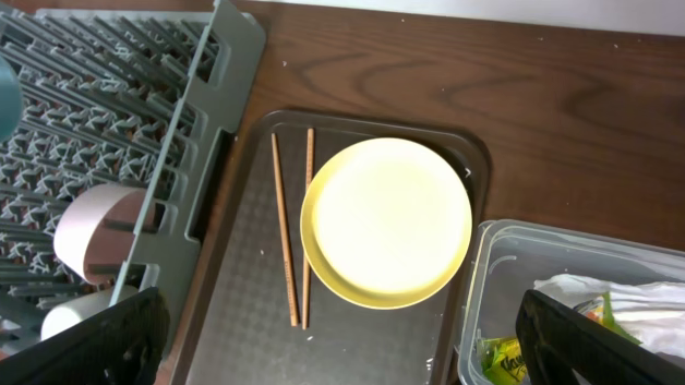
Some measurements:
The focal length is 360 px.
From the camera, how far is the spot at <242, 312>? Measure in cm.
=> 42.5 cm
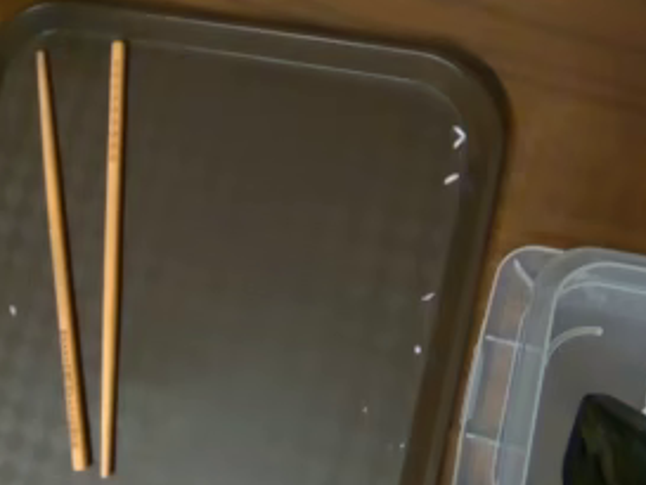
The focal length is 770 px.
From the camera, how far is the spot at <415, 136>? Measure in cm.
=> 40.7 cm
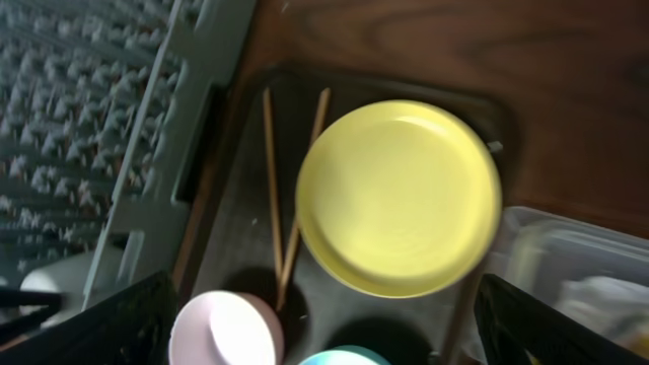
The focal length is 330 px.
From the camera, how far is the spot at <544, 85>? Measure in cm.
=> 30.3 cm
